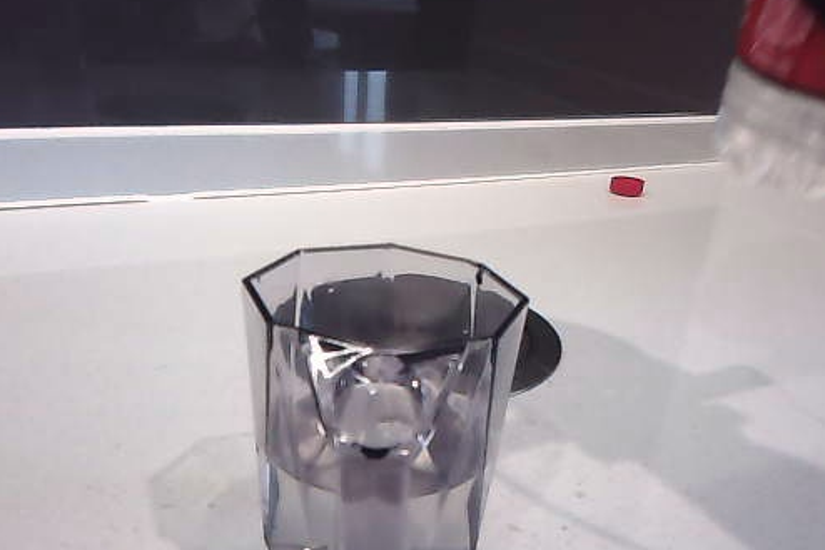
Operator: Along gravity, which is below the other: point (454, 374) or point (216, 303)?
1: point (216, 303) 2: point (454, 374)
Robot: 1: point (216, 303)
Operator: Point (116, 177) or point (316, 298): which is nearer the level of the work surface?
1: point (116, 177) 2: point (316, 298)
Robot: 1: point (116, 177)
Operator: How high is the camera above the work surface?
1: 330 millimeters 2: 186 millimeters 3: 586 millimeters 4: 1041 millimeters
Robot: 2: 186 millimeters
